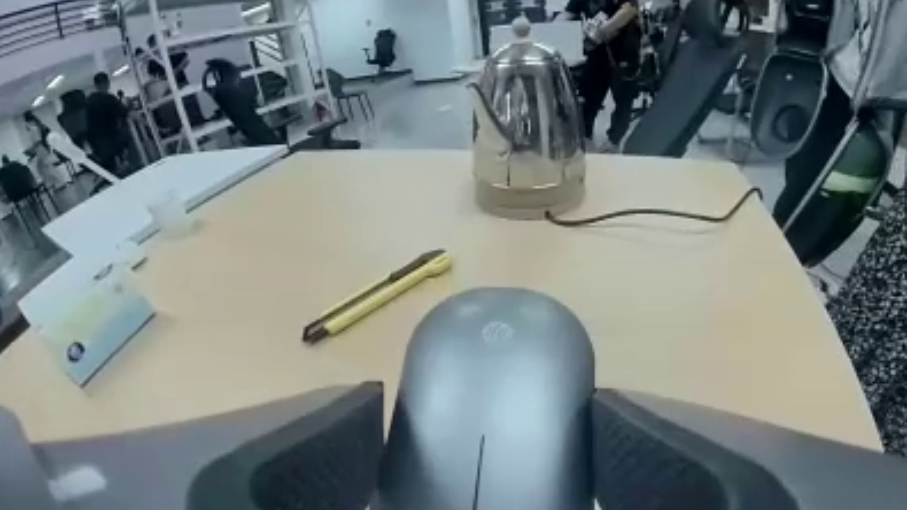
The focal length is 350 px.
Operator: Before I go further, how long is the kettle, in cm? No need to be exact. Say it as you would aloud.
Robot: Twenty-five centimetres.
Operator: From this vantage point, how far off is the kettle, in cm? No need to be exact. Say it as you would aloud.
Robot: Forty centimetres.
